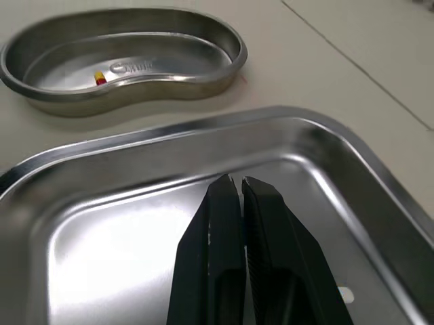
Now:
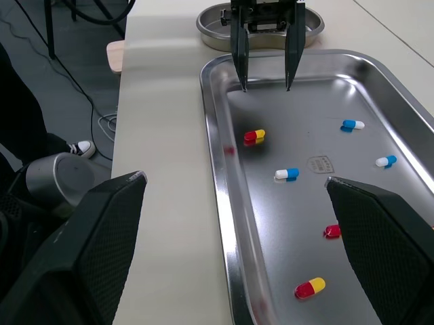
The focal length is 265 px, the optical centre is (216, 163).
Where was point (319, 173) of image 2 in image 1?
out of view
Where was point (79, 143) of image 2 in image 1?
out of view
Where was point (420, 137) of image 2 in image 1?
out of view
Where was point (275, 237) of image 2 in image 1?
out of view
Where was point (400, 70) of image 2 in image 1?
[370, 124]
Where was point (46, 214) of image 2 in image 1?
out of view
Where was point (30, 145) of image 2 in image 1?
out of view
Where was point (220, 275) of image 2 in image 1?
out of view
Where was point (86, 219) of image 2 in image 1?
on the gripper
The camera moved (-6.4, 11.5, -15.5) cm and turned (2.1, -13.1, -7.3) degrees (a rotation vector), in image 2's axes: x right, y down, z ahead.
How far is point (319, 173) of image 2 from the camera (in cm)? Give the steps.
Same point in image 1: out of view, so can't triangulate
Depth ~ 22.9 cm
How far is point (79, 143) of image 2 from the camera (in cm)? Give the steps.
Same point in image 1: out of view, so can't triangulate
Depth ~ 120.8 cm
